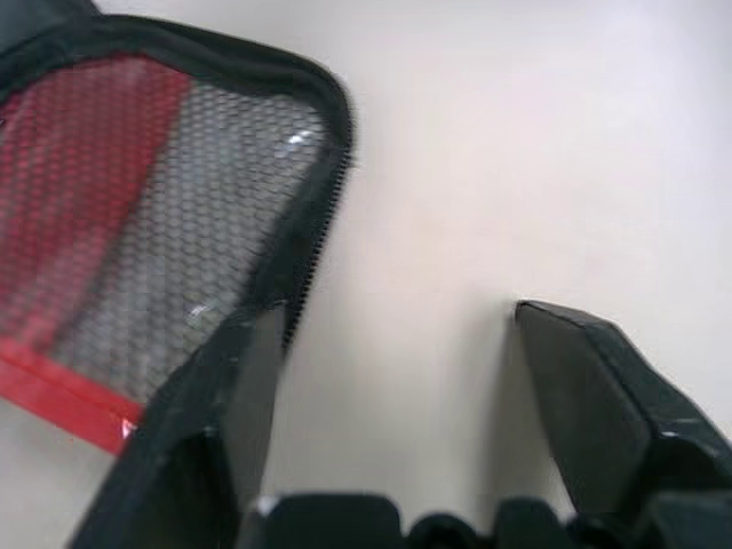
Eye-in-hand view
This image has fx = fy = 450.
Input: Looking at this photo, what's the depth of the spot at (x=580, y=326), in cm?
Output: I'd say 7.8 cm.
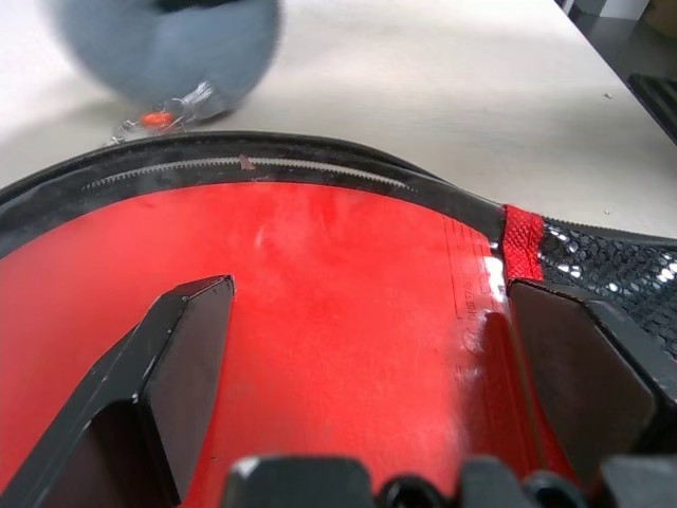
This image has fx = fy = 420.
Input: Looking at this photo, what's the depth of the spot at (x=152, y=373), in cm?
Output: I'd say 6.1 cm.
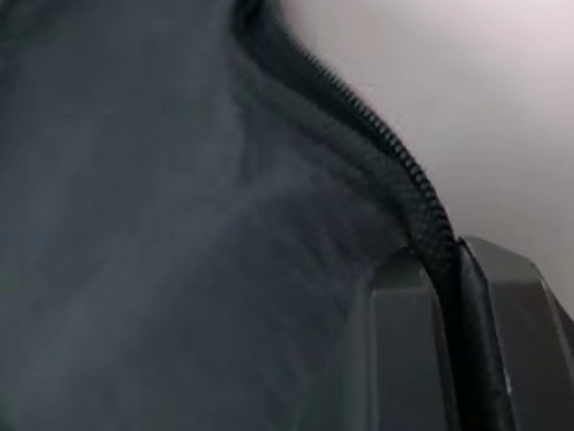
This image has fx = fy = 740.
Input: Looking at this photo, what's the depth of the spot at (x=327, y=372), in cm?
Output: I'd say 7.0 cm.
